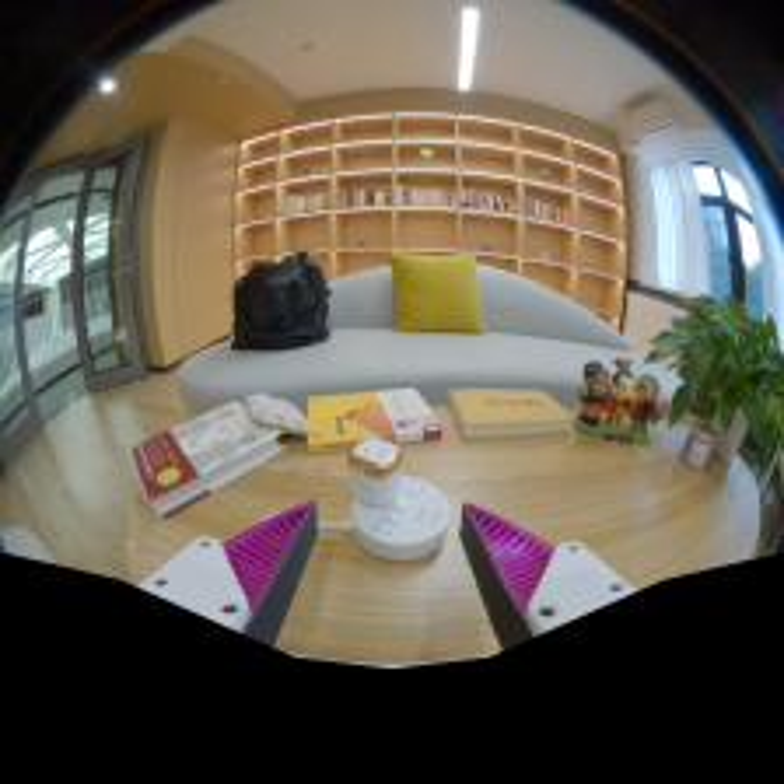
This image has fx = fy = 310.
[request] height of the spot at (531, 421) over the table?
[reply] Measured up from the table, the spot at (531, 421) is at 24 mm.
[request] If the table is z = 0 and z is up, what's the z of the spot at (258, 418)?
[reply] Measured up from the table, the spot at (258, 418) is at 50 mm.
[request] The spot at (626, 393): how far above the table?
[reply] Relative to the table, the height of the spot at (626, 393) is 86 mm.
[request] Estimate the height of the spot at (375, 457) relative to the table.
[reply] The spot at (375, 457) is 90 mm above the table.
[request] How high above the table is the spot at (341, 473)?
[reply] Relative to the table, the height of the spot at (341, 473) is 0 mm.
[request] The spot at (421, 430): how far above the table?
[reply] Measured up from the table, the spot at (421, 430) is at 17 mm.
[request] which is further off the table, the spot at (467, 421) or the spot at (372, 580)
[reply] Of the spot at (467, 421) and the spot at (372, 580), the spot at (467, 421) is higher.
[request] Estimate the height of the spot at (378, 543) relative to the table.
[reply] Measured up from the table, the spot at (378, 543) is at 24 mm.
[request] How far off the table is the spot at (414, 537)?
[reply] The spot at (414, 537) is 30 mm above the table.
